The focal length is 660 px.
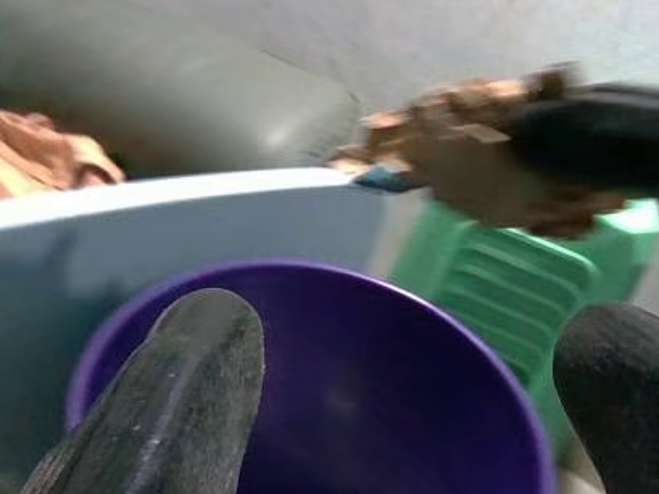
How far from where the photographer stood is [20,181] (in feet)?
2.583

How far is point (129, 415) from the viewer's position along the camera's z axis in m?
0.066

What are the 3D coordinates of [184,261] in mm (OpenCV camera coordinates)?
(-103, 11, 474)

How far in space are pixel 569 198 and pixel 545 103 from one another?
36mm

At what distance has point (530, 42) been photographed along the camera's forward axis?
101.1 cm

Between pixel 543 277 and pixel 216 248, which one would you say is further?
pixel 543 277

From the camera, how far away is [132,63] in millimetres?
874

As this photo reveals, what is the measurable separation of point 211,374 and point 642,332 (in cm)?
5.6

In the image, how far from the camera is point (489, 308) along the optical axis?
808 millimetres

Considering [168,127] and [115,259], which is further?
[168,127]

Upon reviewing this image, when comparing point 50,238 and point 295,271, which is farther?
point 295,271

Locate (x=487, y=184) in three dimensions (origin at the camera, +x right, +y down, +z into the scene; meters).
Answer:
(0.062, -0.024, 0.252)

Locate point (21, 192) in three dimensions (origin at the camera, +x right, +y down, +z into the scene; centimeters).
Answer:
(-35.2, -6.2, 77.1)

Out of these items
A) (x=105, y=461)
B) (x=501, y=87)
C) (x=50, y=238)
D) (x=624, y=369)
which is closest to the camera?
(x=105, y=461)

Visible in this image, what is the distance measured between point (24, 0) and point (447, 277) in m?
0.699

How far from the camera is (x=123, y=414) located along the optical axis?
66mm

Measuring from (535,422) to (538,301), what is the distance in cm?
38.6

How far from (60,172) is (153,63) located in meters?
0.190

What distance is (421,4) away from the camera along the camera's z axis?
109.8 cm

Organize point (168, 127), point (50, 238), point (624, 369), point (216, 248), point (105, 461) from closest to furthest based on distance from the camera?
point (105, 461), point (624, 369), point (50, 238), point (216, 248), point (168, 127)

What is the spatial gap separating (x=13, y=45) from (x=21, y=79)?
0.049 metres

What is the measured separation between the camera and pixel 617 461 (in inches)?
3.22

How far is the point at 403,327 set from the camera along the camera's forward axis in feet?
1.646
